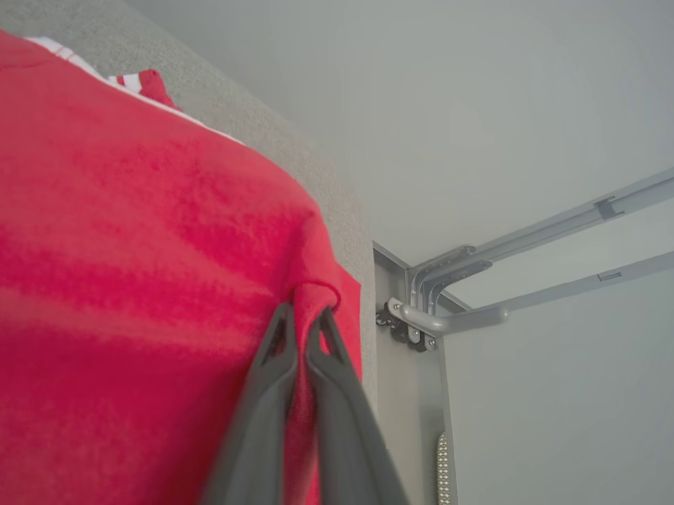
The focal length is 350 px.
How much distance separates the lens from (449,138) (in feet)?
1.96

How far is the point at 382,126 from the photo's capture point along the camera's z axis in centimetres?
58.8

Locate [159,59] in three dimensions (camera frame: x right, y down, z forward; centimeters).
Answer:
(-12.2, -13.4, 23.4)

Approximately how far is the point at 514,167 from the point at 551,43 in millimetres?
193

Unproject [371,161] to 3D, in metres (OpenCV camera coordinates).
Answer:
(0.058, -0.160, 0.640)

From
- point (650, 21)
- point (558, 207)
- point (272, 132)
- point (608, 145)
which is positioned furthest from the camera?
point (558, 207)

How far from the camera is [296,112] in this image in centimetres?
57.7

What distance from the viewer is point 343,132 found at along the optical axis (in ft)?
1.96

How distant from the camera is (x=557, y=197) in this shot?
2.201ft

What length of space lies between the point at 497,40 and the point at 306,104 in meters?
0.27

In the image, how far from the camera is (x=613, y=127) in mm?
563

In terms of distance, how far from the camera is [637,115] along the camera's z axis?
54.5cm

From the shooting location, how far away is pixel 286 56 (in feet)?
1.68

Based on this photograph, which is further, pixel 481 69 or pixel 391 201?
pixel 391 201

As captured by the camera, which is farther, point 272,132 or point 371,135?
point 371,135

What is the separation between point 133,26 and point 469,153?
0.53 meters

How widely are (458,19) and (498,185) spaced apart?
0.29 m

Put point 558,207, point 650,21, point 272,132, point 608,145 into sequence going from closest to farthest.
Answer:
point 272,132
point 650,21
point 608,145
point 558,207

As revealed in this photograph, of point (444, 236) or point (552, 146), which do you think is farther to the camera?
point (444, 236)

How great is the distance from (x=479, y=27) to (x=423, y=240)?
0.40 meters

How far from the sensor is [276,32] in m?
0.49

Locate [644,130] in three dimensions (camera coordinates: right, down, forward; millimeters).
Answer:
(454, -181, 562)

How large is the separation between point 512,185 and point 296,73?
417 millimetres
